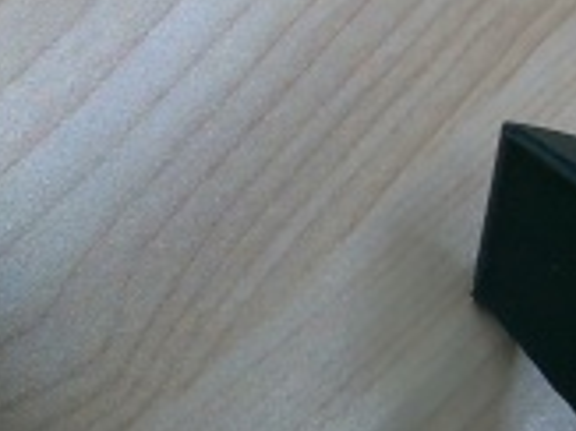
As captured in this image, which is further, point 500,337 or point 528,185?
point 500,337

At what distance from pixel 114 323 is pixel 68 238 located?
0.01 metres

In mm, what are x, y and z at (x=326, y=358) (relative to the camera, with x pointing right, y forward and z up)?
(4, 102, -18)

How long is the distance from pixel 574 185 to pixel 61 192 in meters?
0.06

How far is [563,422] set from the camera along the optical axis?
0.344 ft

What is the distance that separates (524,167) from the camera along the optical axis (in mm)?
87

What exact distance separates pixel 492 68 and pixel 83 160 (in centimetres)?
6.4

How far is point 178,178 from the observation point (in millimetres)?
108

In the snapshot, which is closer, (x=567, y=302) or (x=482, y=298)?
(x=567, y=302)

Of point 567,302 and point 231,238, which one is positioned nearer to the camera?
point 567,302

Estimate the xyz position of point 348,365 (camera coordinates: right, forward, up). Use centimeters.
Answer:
(0.7, 10.2, -1.9)

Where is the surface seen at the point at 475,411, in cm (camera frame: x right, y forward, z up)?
(2.2, 10.3, -2.4)

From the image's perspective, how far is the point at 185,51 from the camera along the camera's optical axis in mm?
116

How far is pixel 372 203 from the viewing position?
0.366 feet

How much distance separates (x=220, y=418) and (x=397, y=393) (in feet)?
0.07

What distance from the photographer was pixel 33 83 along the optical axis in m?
0.11

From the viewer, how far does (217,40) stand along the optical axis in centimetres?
11.8

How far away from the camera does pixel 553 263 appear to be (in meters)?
0.09

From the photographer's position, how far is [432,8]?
127 millimetres

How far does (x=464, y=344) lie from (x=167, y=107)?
0.169ft
